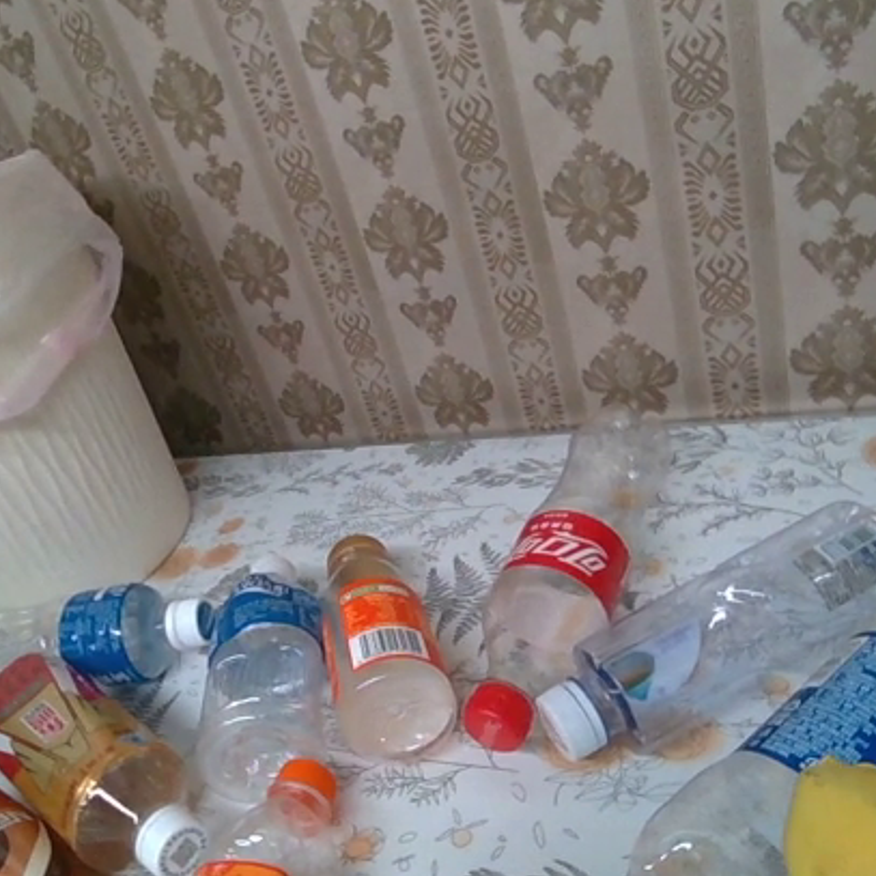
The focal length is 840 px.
- Sideways, where's the red cap @ (498, 713) compared to the fingertips in centimetres? Leave out the unit. Use signs: + is right.
= 6.2
- From the camera, how far is the red cap @ (498, 713) in centimetres? Leave out the unit.
= 37.4
